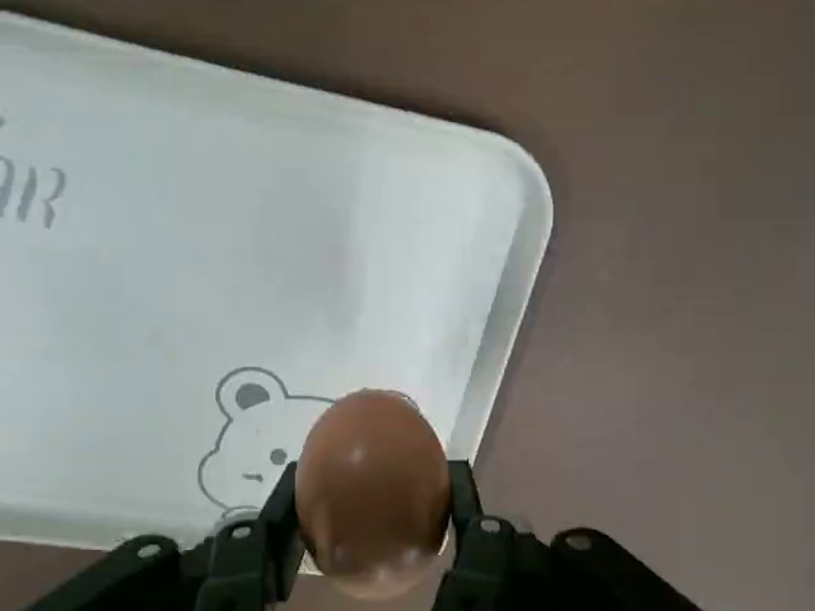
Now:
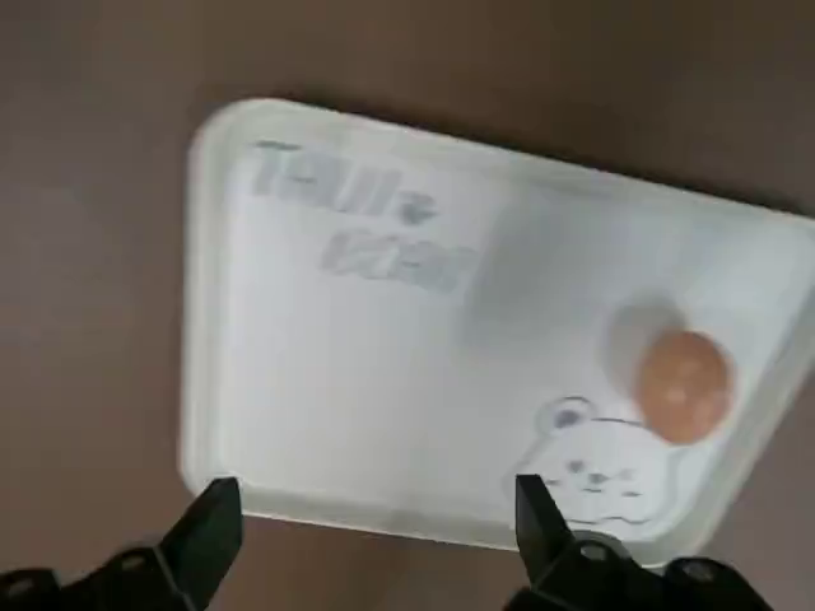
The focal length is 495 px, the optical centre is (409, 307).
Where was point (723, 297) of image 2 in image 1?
[409, 240]
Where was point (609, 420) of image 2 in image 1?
[304, 397]
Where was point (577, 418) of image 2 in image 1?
[263, 394]
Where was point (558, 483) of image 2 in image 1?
[260, 477]
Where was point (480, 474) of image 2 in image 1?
[161, 465]
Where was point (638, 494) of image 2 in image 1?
hidden
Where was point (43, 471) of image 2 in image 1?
out of view
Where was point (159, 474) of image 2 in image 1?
out of view
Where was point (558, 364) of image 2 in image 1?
[221, 326]
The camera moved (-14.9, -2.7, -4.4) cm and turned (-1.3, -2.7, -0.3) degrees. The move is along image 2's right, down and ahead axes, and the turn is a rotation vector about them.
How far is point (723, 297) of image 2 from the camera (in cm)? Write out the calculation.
Same point in image 1: (409, 240)
Lens distortion: small
Corrected for the turn = (409, 240) rotated by (1.3, 2.7, 0.3) degrees = (433, 229)
Parallax in x = 433 - 723 = -290 px
Pixels from centre = 433 - 409 = 24 px
Depth = (focal length × move right - pixels from centre × move ahead) / parallax = (495 × (-14.9) - 24 × (-4.4)) / (-290) = (-7375.5 - (-105.6)) / (-290) = -7269.9 / (-290) = 25.1 cm
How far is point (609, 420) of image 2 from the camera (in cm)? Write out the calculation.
Same point in image 1: (304, 397)
Lens distortion: small
Corrected for the turn = (304, 397) rotated by (1.3, 2.7, 0.3) degrees = (328, 384)
Parallax in x = 328 - 609 = -281 px
Pixels from centre = 328 - 409 = -81 px
Depth = (focal length × move right - pixels from centre × move ahead) / parallax = (495 × (-14.9) - (-81) × (-4.4)) / (-281) = (-7375.5 - 356.4) / (-281) = -7731.9 / (-281) = 27.5 cm
